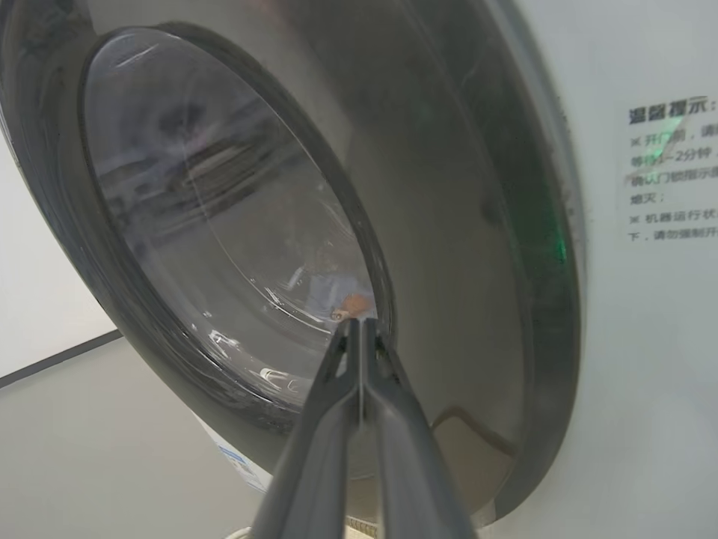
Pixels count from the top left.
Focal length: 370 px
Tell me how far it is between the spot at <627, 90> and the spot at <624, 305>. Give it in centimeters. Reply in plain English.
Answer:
roughly 7.1 cm
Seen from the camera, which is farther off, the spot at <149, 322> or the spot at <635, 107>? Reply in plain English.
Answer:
The spot at <149, 322>, I'd say.
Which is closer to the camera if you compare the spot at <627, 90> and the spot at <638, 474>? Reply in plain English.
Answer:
The spot at <627, 90>, it seems.
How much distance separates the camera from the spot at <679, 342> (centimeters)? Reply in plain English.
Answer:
The spot at <679, 342> sits about 12.4 cm away.
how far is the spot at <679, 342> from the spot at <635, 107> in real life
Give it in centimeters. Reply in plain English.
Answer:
roughly 8.1 cm
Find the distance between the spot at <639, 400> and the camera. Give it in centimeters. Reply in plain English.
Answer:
I'd estimate 14.3 cm.
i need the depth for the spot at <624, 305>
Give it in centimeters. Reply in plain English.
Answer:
About 12.8 cm from the camera.
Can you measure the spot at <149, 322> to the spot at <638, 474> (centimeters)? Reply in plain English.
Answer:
It comes to 39.2 cm.
